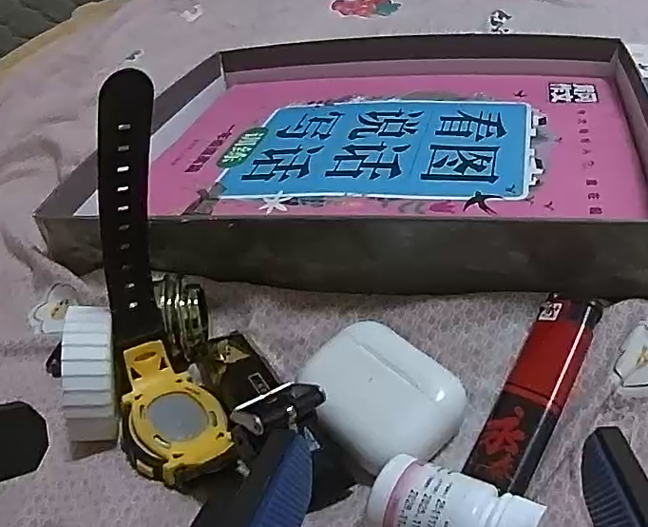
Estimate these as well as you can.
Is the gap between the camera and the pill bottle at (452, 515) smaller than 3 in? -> No
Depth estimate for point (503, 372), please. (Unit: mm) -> 198 mm.
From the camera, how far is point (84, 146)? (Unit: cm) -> Depth: 42 cm.
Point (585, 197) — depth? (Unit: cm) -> The depth is 25 cm.
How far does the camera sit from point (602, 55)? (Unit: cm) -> I'd say 35 cm.
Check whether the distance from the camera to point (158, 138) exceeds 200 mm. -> Yes
